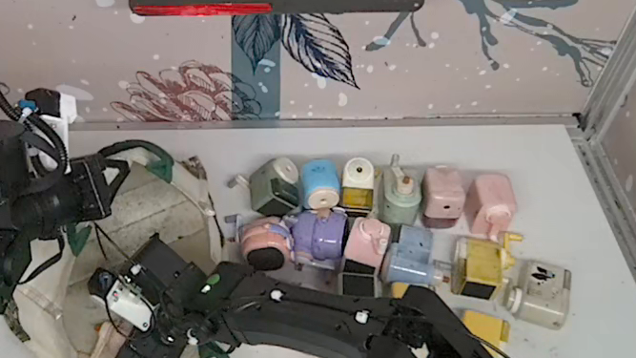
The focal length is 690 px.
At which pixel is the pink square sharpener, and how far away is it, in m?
(493, 200), 1.032 m
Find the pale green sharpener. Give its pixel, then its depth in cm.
(400, 204), 104.6 cm
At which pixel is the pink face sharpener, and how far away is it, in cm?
(264, 241), 99.6 cm
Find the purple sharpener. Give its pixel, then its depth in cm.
(325, 237), 101.2 cm
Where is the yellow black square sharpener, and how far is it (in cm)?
(477, 265), 99.2 cm
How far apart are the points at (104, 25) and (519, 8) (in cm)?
67.0
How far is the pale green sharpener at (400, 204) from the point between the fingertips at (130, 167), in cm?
44.3
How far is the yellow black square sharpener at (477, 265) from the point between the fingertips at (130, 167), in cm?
52.1
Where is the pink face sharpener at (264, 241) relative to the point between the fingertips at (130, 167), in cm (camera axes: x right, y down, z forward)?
16.8, 10.2, 17.7
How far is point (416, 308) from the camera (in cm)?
59.2
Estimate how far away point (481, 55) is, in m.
1.186
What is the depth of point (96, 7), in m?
1.100
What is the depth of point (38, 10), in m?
1.106
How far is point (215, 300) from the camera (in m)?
0.715
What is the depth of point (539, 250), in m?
1.063
